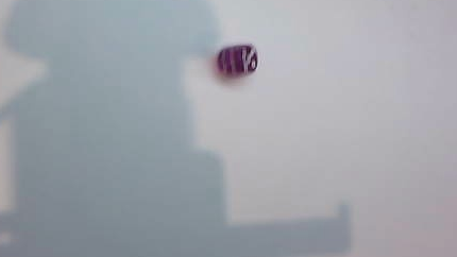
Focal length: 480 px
How much jaw opening does the small purple dice require? 0.7 in
Depth estimate for the small purple dice, please. 8.0 in
